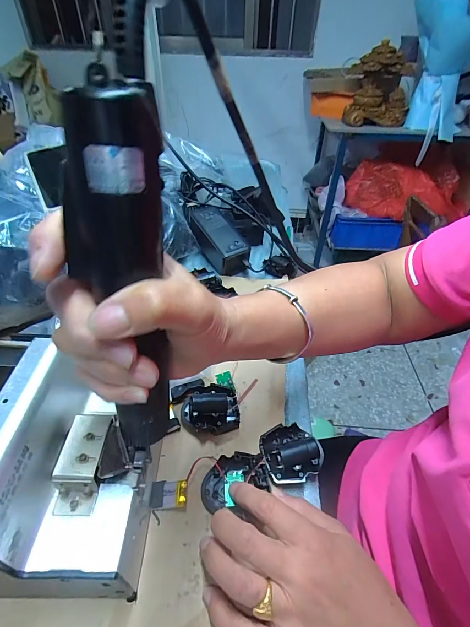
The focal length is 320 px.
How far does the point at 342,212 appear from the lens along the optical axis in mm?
1519

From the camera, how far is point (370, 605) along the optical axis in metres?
0.211

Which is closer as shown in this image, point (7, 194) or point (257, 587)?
point (257, 587)

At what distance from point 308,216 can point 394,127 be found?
69.1 centimetres

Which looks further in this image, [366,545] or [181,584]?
[366,545]

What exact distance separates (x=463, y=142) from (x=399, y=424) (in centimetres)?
113.3

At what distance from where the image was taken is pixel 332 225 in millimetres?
1517

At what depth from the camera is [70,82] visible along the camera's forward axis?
200.5 centimetres

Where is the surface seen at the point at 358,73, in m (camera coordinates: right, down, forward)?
(0.449, -0.877, 1.172)

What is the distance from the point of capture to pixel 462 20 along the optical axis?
0.973 meters

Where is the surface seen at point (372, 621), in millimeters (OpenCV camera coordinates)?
(89, 198, 207)

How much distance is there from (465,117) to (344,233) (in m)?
0.619

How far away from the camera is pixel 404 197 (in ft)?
4.768

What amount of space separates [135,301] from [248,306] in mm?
109

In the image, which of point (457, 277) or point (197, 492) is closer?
point (457, 277)

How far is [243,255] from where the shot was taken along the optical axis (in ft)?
1.710

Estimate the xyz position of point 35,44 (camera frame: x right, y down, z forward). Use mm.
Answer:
(-1104, -1488, 1778)

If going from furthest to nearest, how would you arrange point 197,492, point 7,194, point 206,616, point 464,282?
point 7,194, point 197,492, point 464,282, point 206,616

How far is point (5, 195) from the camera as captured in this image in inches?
16.38

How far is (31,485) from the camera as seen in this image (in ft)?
0.658

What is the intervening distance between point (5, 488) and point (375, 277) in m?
0.314

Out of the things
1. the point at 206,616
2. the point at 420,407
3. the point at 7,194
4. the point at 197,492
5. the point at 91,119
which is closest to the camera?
the point at 91,119

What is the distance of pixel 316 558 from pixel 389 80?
1.531 m
